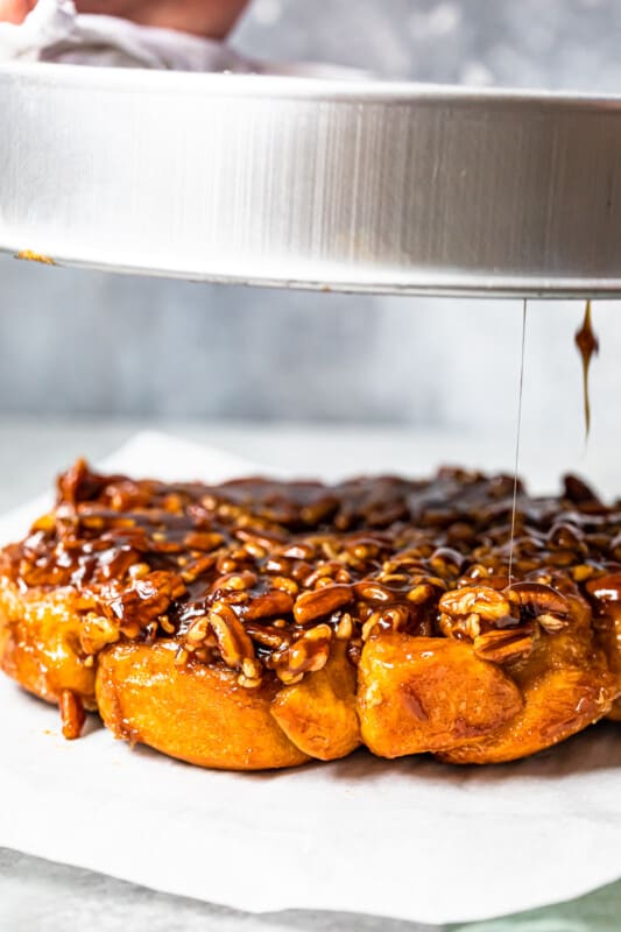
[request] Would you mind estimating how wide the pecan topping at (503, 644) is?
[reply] 10 millimeters.
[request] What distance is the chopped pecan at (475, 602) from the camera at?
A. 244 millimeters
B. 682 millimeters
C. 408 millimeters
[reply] B.
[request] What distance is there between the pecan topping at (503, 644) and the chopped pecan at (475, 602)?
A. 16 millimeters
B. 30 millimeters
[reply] A.
